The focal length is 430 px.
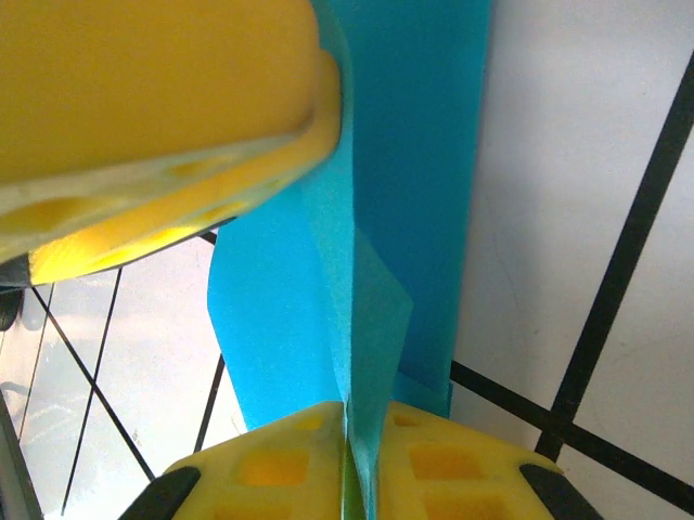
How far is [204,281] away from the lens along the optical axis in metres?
0.158

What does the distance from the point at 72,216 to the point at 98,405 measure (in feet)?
0.695

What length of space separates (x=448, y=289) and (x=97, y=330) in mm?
203

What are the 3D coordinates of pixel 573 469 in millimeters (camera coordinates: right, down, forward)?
(40, 36, 74)

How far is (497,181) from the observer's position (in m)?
0.088

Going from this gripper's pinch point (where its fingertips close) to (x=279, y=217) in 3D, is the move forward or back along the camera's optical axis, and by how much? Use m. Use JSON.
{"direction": "forward", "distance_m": 0.035}

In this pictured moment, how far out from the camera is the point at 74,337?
246 mm

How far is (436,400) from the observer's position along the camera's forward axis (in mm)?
90

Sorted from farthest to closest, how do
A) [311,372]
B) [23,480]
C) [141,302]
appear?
[23,480] > [141,302] > [311,372]

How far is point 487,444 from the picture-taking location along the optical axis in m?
0.069

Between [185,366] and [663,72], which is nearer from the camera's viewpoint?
[663,72]

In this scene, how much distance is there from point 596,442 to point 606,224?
0.123 feet

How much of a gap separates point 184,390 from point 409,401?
102 mm

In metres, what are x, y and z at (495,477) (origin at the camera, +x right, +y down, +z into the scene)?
(0.021, 0.030, 0.060)

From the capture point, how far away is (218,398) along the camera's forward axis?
14.5cm

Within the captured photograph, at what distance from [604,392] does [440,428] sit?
2.8 centimetres

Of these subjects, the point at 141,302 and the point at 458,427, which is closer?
the point at 458,427

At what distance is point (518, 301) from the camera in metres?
0.083

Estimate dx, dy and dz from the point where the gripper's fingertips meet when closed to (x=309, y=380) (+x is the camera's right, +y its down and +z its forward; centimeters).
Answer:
(-1.2, -0.2, 2.7)

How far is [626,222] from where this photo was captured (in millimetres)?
73

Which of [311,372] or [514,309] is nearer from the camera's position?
[514,309]

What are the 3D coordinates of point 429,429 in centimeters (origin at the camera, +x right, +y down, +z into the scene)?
(1.4, 2.9, 7.4)

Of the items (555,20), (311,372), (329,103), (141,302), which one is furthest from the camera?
(141,302)

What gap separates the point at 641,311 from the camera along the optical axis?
0.229 ft

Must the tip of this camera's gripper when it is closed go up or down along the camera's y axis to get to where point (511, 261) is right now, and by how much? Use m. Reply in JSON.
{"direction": "up", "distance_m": 0.035}

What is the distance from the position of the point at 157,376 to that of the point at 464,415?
0.135 m

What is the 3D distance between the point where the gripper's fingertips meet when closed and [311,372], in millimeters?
30
